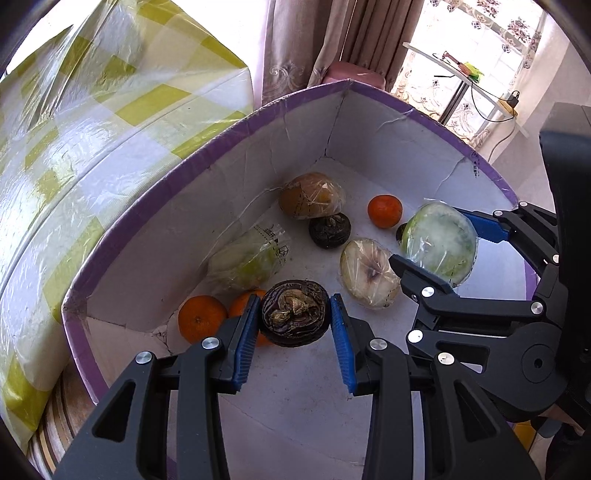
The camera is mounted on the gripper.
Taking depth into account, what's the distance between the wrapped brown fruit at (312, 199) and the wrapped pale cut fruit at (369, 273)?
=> 8.0 centimetres
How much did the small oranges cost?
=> The photo can't tell their price.
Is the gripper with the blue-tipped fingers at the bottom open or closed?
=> It is partly open, with its fingers apart around a dark, wrinkled round item.
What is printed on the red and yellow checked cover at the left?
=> The checks are yellow-green and white, not red.
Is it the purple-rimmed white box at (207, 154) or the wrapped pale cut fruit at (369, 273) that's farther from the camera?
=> the wrapped pale cut fruit
